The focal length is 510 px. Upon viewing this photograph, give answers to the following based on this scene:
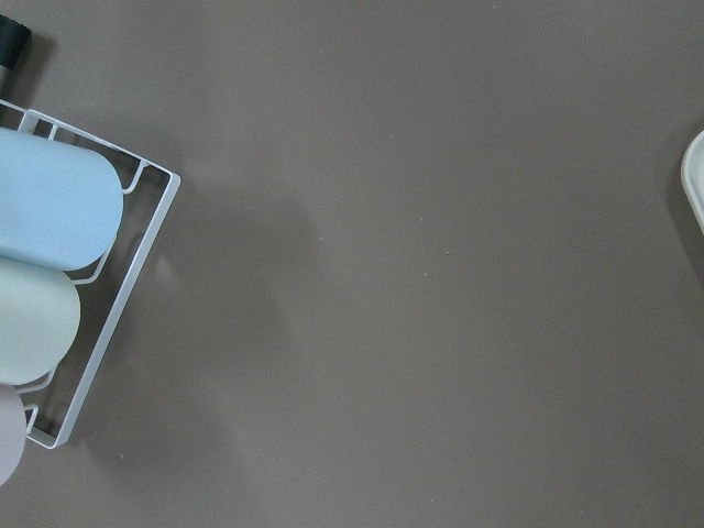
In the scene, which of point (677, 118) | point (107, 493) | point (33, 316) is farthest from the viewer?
point (107, 493)

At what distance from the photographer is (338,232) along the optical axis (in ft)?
1.21

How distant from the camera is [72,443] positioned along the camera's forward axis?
1.276 feet

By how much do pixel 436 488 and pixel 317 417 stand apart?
9.6 cm

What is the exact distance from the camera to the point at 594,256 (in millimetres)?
346

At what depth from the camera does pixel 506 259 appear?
0.35m

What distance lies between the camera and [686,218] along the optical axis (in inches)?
13.36

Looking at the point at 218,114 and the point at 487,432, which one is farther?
the point at 218,114

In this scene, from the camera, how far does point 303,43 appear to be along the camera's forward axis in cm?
37.4

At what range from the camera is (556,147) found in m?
0.35

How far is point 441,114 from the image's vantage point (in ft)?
1.18

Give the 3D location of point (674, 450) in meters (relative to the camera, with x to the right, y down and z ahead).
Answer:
(0.213, 0.121, 0.337)

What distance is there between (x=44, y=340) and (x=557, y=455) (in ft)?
1.08

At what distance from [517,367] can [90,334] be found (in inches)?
12.40

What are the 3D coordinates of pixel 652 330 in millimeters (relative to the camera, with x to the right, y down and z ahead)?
(200, 42, 340)

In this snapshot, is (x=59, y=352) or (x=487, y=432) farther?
(x=487, y=432)

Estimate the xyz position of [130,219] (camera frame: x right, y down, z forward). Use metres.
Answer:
(-0.168, -0.036, 0.387)

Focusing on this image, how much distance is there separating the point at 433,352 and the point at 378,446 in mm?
77

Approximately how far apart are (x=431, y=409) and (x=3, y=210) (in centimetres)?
28.0

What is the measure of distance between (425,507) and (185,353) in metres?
0.20

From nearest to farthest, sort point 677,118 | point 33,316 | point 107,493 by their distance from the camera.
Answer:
point 33,316 → point 677,118 → point 107,493

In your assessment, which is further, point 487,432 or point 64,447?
point 64,447

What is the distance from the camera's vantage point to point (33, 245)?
0.27 meters
